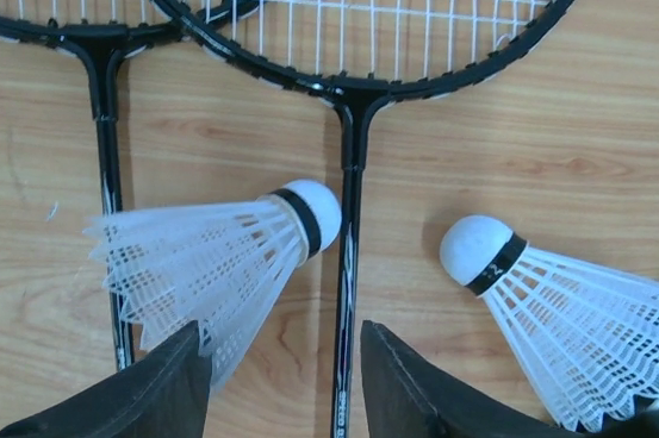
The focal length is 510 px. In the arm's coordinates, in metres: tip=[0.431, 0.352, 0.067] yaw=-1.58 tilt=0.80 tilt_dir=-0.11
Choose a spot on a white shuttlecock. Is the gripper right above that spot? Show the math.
White shuttlecock: at (216, 256)
Going straight down, the gripper lands at: (264, 328)
Error right in the picture ≈ -0.015 m
Error up in the picture ≈ 0.023 m
Picture right, in the arm's axes = (cos(yaw), sin(yaw)) = (cos(-1.58), sin(-1.58)) = (-0.009, -1.000)
Picture up, in the arm's axes = (-sin(yaw), cos(yaw)) = (1.000, -0.009)
Move = error right × picture right + error up × picture up = -0.015 × (-0.009, -1.000) + 0.023 × (1.000, -0.009) = (0.023, 0.015) m
Target = tip + move = (0.431, 0.352) + (0.023, 0.015) = (0.454, 0.367) m
Length of the move = √(0.023² + 0.015²) = 0.027 m
Lined up (within 0.02 m)? 0.027 ≥ 0.02, so no
